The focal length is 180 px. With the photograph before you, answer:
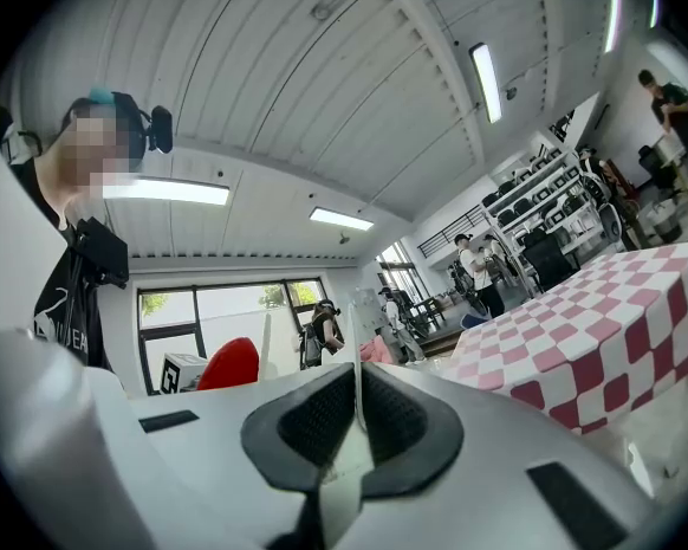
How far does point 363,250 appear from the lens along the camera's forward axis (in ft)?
15.902

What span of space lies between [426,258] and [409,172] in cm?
534.7

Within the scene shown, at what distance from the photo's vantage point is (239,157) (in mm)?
1433

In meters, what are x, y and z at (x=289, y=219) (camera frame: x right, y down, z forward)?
(-0.869, -0.871, 2.698)

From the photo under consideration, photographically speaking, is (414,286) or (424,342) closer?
(424,342)

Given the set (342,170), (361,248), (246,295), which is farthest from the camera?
(361,248)

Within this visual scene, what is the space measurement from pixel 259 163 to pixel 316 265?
8.856 ft

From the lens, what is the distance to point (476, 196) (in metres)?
6.881

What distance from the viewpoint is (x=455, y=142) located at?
218.7cm

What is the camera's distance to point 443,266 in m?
7.029

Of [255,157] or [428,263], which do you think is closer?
[255,157]

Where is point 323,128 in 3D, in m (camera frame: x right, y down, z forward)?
(-0.243, -1.553, 1.583)

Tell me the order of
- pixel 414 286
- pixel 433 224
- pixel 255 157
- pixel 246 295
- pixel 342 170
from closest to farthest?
pixel 255 157, pixel 342 170, pixel 246 295, pixel 414 286, pixel 433 224

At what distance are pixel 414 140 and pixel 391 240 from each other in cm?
250.2

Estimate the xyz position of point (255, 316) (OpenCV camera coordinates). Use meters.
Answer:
(-1.642, 0.764, 3.122)

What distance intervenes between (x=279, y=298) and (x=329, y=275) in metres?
1.346

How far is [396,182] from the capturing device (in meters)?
2.762

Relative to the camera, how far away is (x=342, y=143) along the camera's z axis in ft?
5.996

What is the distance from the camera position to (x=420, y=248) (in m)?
7.298

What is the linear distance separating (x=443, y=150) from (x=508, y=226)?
164.1 centimetres

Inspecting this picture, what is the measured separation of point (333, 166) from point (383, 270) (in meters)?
4.286

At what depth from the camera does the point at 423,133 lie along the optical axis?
6.345 feet

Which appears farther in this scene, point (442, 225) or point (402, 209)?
point (442, 225)
